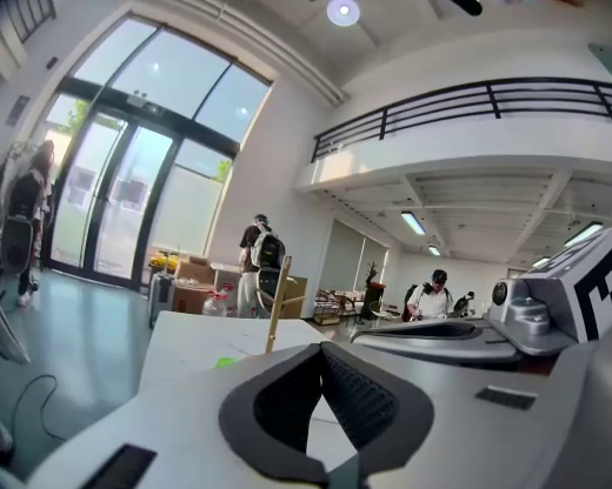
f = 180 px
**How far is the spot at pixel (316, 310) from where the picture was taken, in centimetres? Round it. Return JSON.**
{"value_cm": 404}

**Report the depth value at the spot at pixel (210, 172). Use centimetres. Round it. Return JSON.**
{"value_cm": 268}

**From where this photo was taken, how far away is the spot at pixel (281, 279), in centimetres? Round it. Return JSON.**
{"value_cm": 45}

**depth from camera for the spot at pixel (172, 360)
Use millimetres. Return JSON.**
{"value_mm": 358}

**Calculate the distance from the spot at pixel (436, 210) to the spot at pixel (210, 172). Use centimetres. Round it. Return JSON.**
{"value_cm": 418}

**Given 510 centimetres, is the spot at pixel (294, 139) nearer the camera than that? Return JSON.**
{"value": true}

